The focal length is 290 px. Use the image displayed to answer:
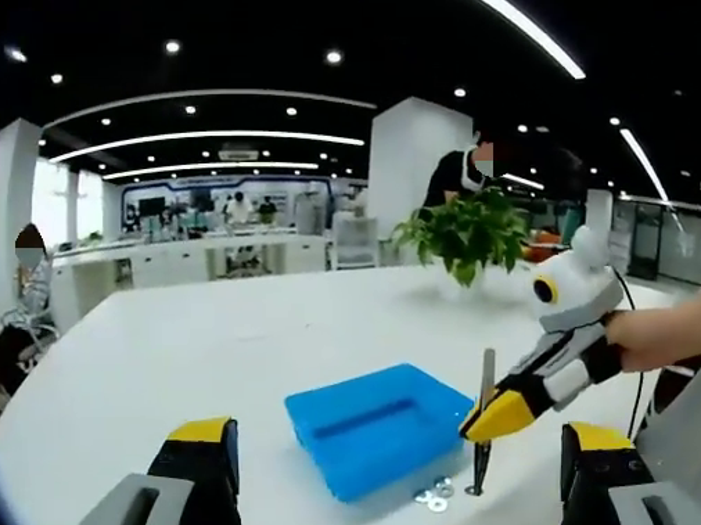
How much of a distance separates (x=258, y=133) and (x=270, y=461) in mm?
5148

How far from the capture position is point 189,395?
347mm

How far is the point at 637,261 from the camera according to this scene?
10.571 ft

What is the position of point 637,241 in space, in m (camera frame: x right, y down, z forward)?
(4.872, -0.494, 3.212)

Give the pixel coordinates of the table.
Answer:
(151, 367)

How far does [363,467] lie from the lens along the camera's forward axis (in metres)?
0.194

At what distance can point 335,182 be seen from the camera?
5261 mm

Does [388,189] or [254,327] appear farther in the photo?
[388,189]

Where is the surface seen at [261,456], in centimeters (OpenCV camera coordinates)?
(-10.4, 19.8, 25.0)

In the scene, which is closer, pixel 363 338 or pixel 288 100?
pixel 363 338

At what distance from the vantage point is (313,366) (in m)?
0.454

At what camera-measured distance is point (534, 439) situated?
23.9cm

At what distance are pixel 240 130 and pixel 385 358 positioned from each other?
4938mm

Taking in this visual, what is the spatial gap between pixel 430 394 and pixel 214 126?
5.109 meters

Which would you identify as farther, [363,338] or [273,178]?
[273,178]

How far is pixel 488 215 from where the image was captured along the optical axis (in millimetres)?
687

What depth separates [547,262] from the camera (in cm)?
20.2

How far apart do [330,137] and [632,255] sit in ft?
19.063

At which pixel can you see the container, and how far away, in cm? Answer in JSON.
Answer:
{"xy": [373, 428], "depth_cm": 29.5}
